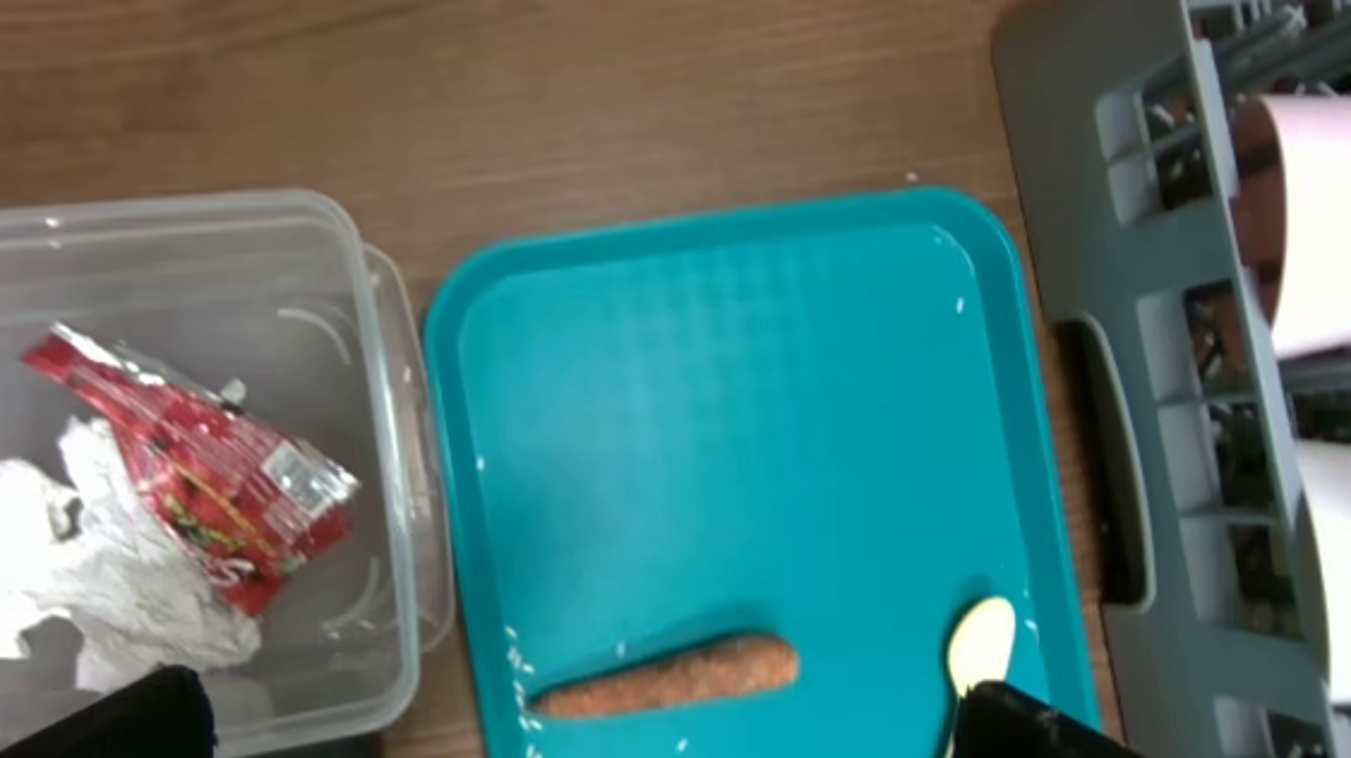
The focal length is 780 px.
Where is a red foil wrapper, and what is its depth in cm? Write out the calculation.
Location: (209, 490)
Edge pixels: (110, 346), (308, 558)
Size in pixels = √((308 − 110)² + (558 − 346)²) = 290 px
Physical size ≈ 11.4 cm
Distance from the camera = focal length × physical size / size in pixels = 780 × 11.4 / 290 = 30.7 cm
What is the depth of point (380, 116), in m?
0.371
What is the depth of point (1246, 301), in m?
0.316
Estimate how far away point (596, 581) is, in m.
0.374
